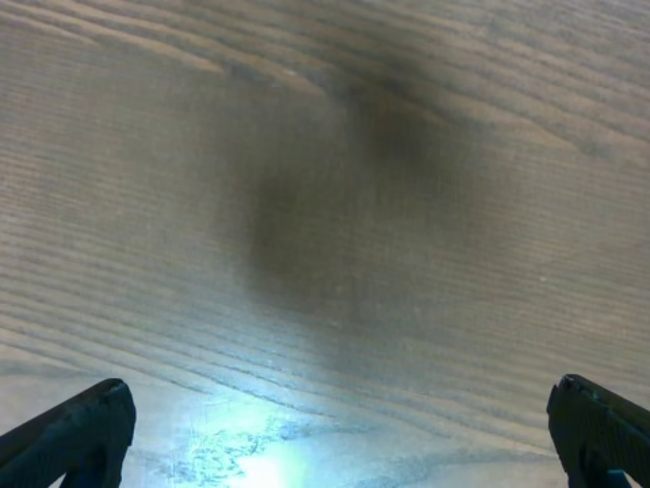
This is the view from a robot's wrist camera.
depth from camera for point <214, 54>
A. 10.5 inches
B. 17.8 inches
A. 10.5 inches
depth from camera for point <591, 214>
A. 33.0 inches
B. 10.3 inches
C. 15.2 inches
D. 22.4 inches
B. 10.3 inches
depth from camera for point <555, 403>
A. 2.2 inches
B. 3.6 inches
C. 1.3 inches
B. 3.6 inches
depth from camera for point <512, 433>
A. 9.6 inches
B. 14.3 inches
C. 6.4 inches
A. 9.6 inches
depth from camera for point <80, 275>
A. 18.3 inches
B. 9.6 inches
C. 5.1 inches
B. 9.6 inches
depth from camera for point <505, 259>
A. 10.1 inches
B. 20.0 inches
A. 10.1 inches
What distance is point <477, 179> from the camera at?
A. 16.6 inches
B. 10.4 inches
B. 10.4 inches
